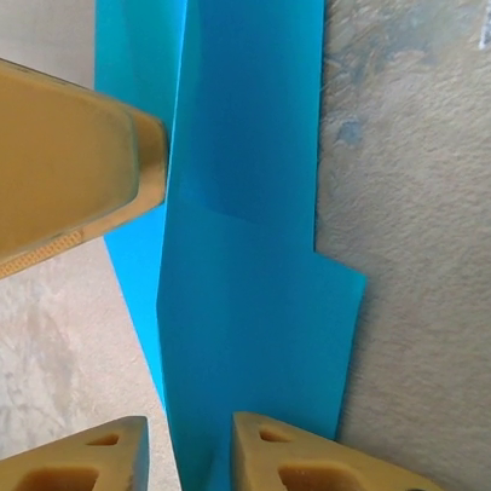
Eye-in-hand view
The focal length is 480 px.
To bring the fingertips to the paper plane seen at (246,218), the gripper must move 1 cm to the right, 4 cm up and 1 cm forward.
